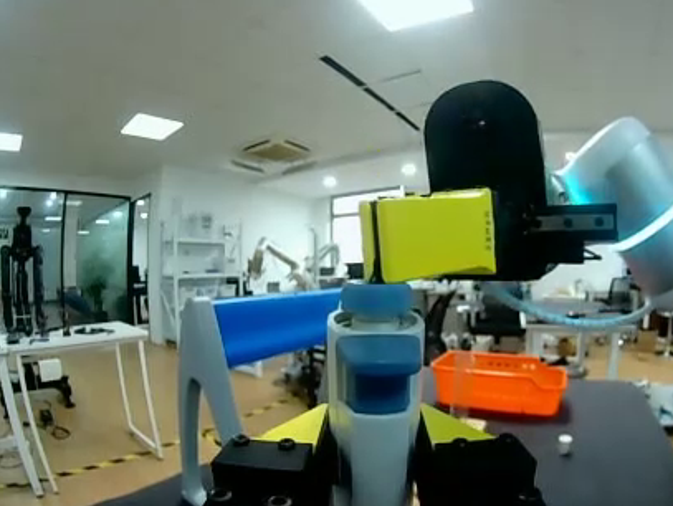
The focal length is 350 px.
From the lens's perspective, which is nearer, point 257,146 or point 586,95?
point 586,95

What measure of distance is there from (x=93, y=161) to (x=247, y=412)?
4.150 metres

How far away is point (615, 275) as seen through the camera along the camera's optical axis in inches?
156.13

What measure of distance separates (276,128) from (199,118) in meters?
0.883

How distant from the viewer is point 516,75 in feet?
7.770

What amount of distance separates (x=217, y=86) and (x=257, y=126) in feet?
3.136

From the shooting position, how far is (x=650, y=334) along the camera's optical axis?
296.6 cm

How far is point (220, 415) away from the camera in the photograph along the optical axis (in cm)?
28.6

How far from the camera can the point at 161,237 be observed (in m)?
4.504

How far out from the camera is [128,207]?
5.286m

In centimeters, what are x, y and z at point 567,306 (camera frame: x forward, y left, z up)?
(214.4, -168.0, -37.5)

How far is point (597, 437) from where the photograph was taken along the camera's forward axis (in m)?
0.423

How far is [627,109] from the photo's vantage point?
2.403m

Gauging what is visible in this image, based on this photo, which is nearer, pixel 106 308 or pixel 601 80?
pixel 601 80

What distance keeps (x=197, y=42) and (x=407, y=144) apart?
294.9 centimetres

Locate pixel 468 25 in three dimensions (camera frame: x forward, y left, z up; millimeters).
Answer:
(1867, -829, 1542)

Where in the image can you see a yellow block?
(429, 235)

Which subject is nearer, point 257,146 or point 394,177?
point 257,146

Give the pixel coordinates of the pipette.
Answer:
(374, 475)
